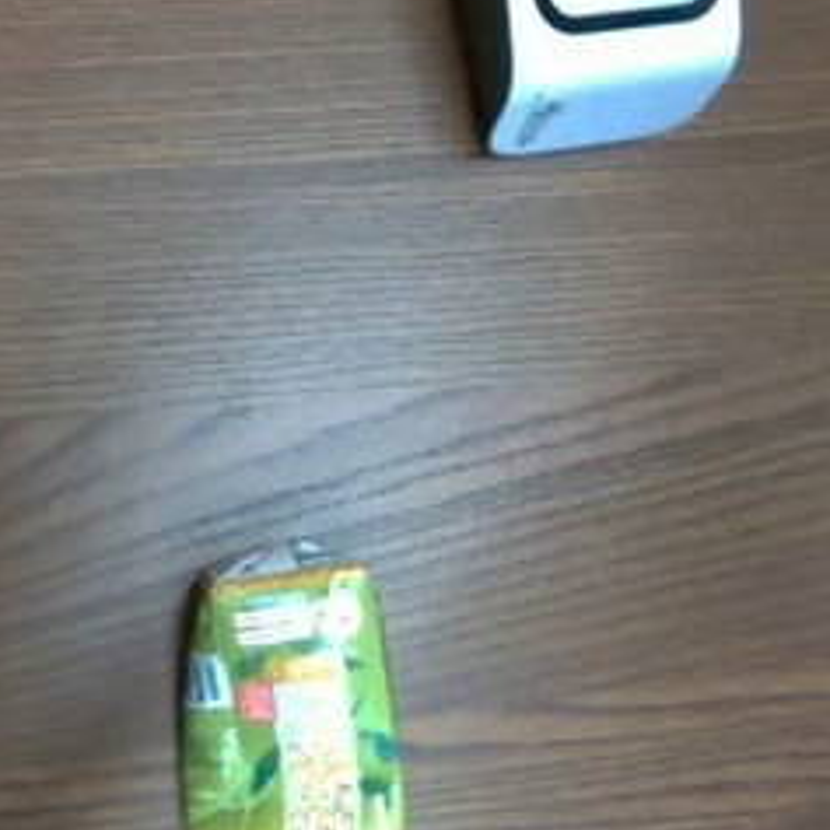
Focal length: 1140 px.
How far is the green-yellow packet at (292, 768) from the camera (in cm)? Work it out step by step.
Physical span ≈ 7.4 cm
Edge pixels: (182, 782), (397, 755)
Span in pixels = sqrt((397 - 182)^2 + (782 - 755)^2) = 217 px
Depth = focal length * physical span / span in pixels = 1140 * 7.4 / 217 = 38.9 cm
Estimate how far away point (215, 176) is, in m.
0.432
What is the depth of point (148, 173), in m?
0.428
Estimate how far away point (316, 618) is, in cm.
37.6
